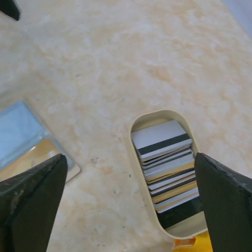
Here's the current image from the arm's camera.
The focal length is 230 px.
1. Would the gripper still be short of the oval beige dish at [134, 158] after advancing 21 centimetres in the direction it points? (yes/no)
no
